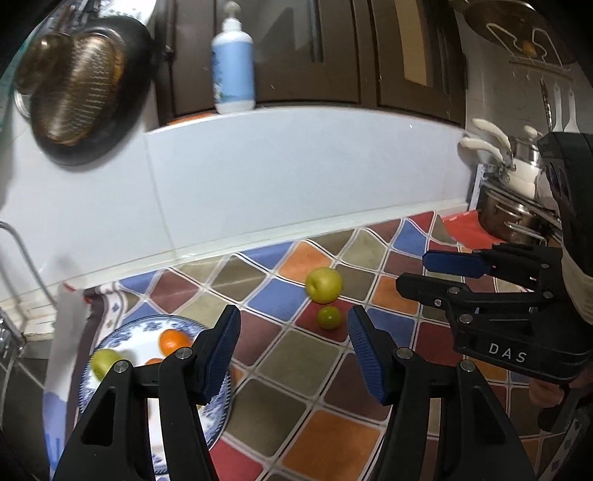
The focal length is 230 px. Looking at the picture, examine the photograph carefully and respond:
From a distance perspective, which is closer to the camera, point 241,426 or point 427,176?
point 241,426

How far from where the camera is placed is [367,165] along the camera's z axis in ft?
1.192

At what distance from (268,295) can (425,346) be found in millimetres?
225

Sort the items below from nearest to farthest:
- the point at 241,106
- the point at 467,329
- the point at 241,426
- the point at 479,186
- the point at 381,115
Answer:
the point at 467,329
the point at 241,426
the point at 241,106
the point at 381,115
the point at 479,186

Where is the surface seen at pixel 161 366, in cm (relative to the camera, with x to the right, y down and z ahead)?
(-4.8, 4.2, 6.5)

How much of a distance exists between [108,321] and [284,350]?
294 millimetres

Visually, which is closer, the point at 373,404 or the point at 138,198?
the point at 373,404

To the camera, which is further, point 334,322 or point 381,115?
point 381,115

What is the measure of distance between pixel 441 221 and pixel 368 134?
0.856ft

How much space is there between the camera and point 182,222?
31.2 centimetres

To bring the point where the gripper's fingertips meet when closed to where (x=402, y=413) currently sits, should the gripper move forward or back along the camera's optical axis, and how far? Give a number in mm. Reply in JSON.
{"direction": "back", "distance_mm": 85}

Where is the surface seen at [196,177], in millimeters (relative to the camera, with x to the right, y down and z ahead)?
(-136, -104, 287)

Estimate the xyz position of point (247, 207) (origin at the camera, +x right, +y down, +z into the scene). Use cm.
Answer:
(-7.0, -6.8, 33.6)

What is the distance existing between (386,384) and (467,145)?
573 mm

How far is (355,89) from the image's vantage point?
1.125 feet

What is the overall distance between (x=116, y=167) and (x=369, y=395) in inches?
16.58

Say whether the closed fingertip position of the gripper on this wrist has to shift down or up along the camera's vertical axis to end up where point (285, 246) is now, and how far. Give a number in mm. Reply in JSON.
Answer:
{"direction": "up", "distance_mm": 42}

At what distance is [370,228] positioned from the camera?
387 mm

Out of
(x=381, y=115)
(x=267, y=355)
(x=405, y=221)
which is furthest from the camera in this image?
(x=405, y=221)

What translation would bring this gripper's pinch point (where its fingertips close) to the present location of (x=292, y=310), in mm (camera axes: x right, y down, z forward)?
(-1, 44, 164)

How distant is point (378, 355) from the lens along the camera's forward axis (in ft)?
0.238

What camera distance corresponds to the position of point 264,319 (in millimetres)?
284

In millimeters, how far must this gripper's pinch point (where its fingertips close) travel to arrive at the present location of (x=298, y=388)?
126

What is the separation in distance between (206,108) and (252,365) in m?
0.371

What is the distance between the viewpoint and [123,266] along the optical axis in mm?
306

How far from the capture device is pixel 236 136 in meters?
0.276

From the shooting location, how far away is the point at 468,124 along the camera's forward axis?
450 mm
